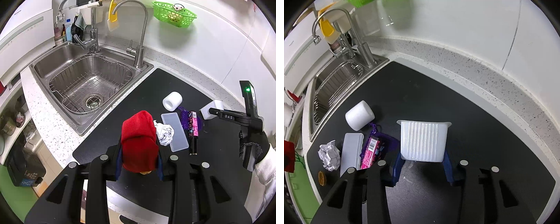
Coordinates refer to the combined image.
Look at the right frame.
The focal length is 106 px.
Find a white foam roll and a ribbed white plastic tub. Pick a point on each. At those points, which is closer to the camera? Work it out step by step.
White foam roll: at (359, 115), depth ≈ 16.2 cm
Ribbed white plastic tub: at (423, 141), depth ≈ 9.2 cm
Depths: 9.2 < 16.2
Answer: ribbed white plastic tub
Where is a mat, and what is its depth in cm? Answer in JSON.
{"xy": [439, 96], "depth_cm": 20.6}
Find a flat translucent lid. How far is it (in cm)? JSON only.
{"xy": [351, 152], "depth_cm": 16.1}
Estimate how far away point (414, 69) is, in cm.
25.6
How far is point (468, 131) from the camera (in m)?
0.167
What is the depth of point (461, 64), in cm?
19.7
